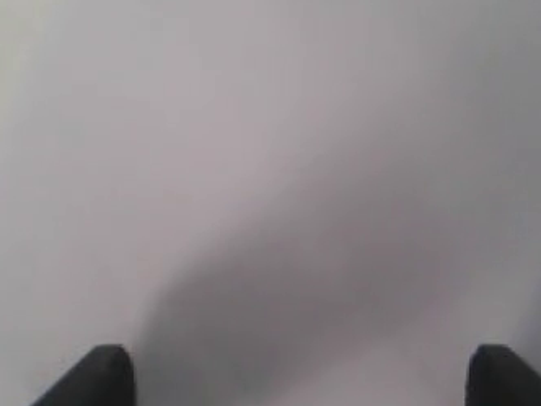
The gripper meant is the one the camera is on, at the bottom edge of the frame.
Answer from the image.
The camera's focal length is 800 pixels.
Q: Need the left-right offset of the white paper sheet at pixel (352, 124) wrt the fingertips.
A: right 0.8cm
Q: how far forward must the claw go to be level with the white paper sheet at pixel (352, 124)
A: about 2.0cm
